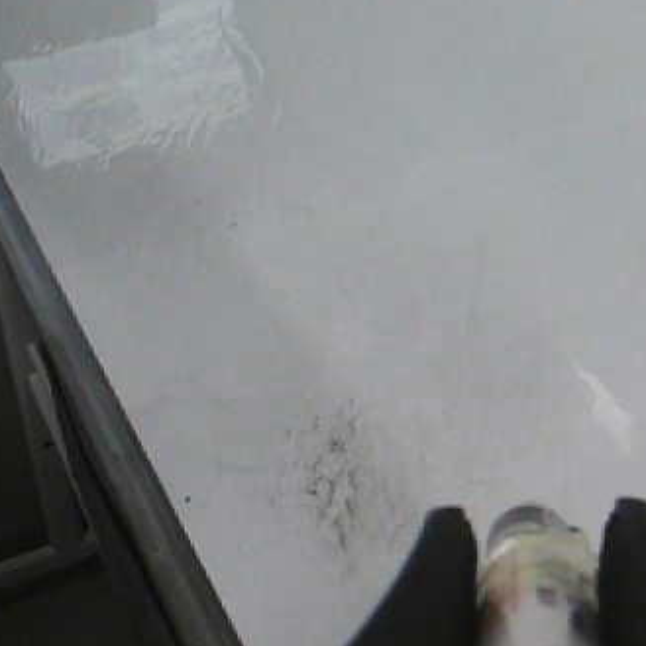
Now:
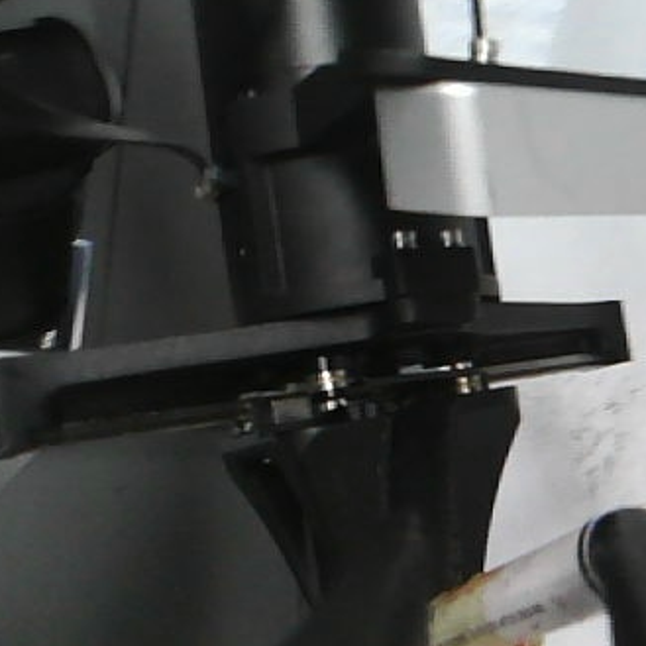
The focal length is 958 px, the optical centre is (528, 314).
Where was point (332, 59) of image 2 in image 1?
out of view
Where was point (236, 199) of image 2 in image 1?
moved
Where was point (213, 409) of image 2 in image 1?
moved
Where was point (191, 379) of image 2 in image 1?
moved
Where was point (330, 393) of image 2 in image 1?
out of view
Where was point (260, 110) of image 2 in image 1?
out of view
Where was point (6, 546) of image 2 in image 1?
out of view
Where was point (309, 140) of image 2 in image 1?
out of view
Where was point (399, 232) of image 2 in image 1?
out of view
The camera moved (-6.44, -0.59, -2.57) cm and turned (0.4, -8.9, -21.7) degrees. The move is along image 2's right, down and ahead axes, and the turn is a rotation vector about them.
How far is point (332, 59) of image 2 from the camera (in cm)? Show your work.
In image 1: out of view, so can't triangulate
Estimated depth ≈ 22.0 cm
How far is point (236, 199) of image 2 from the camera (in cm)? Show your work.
In image 1: it moved, so can't triangulate
Estimated depth ≈ 22.1 cm
